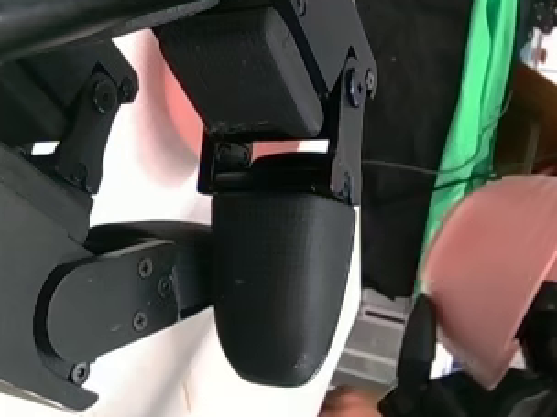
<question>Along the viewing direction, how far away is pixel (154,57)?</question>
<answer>~36.4 centimetres</answer>
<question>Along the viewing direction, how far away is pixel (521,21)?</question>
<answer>~123.8 centimetres</answer>
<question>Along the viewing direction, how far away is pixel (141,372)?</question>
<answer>~41.8 centimetres</answer>
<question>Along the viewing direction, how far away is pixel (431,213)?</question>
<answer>~106.4 centimetres</answer>
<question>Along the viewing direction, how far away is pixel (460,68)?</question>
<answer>~93.2 centimetres</answer>
